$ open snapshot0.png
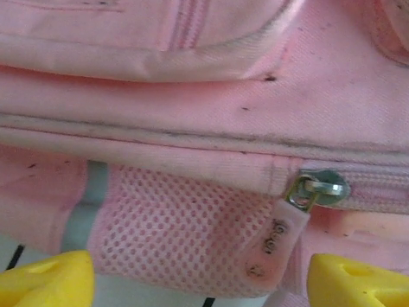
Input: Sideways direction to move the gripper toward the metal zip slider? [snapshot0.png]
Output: right
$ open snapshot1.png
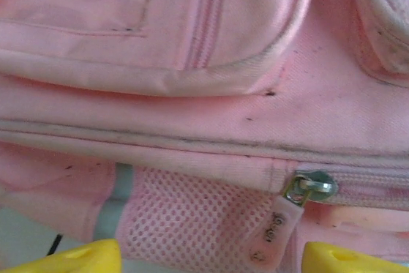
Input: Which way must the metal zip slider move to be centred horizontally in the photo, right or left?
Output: left
